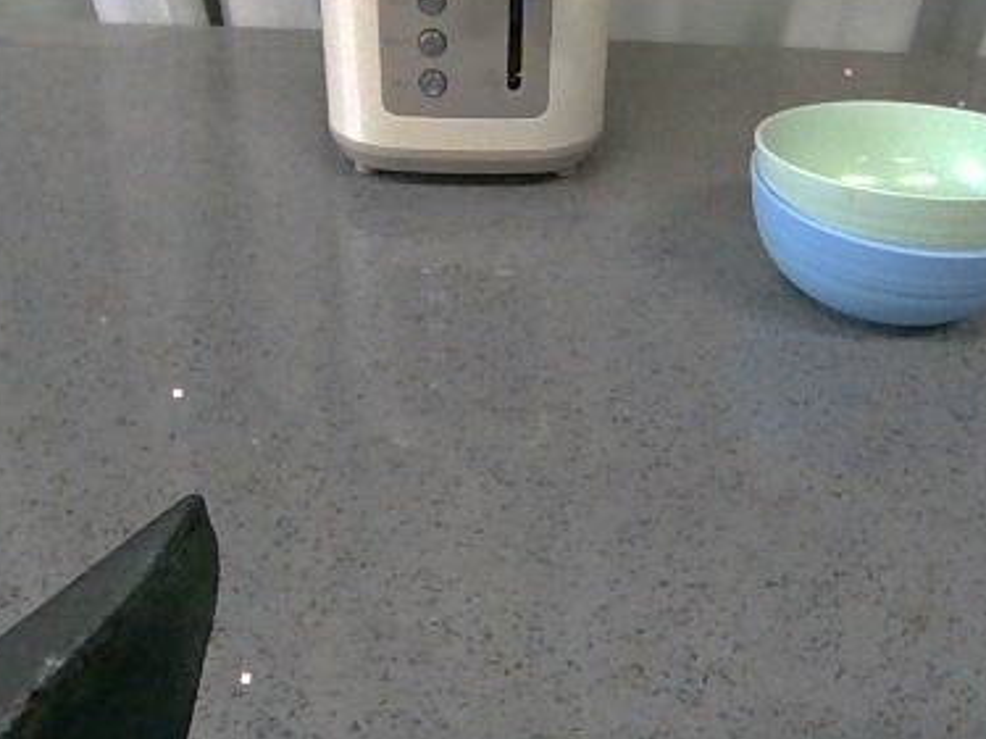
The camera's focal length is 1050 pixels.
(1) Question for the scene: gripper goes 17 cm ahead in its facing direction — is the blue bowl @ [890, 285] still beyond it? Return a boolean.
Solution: true
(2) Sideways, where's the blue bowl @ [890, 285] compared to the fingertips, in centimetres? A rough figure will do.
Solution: right by 13 cm
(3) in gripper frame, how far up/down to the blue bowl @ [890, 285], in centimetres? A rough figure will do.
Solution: down by 13 cm
